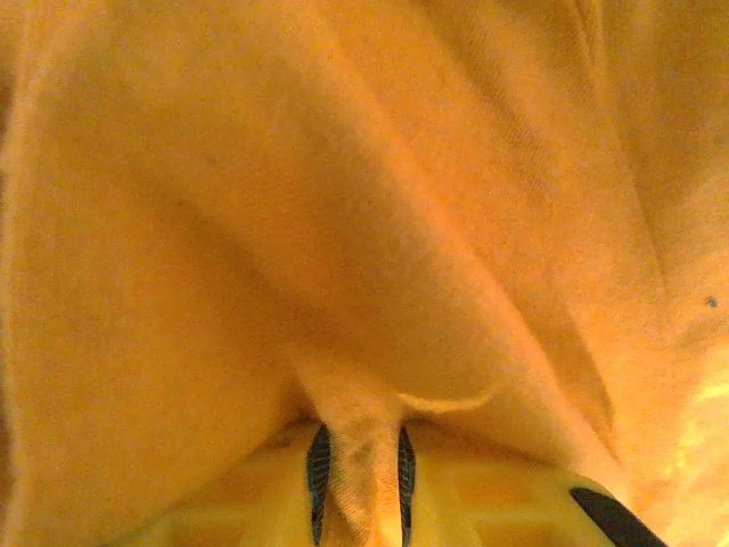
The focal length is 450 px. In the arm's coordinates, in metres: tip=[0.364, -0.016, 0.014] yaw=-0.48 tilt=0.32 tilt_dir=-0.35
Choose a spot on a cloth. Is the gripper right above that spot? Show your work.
Cloth: pixel (366, 215)
Spot straight below the gripper: (360, 440)
Error right in the picture ≈ -0.001 m
Error up in the picture ≈ 0.049 m
Picture right, in the arm's axes = (cos(yaw), sin(yaw)) = (cos(-0.48), sin(-0.48)) = (0.887, -0.462)
Picture up, in the arm's axes = (-sin(yaw), cos(yaw)) = (0.462, 0.887)
Move = error right * picture right + error up * picture up = -0.001 * (0.887, -0.462) + 0.049 * (0.462, 0.887) = (0.022, 0.044) m
Goal = tip + move = (0.364, -0.016) + (0.022, 0.044) = (0.386, 0.028) m
Distance to move = sqrt(0.022^2 + 0.044^2) = 0.049 m
Lined up (within 0.02 m)? 0.049 >= 0.02, so no
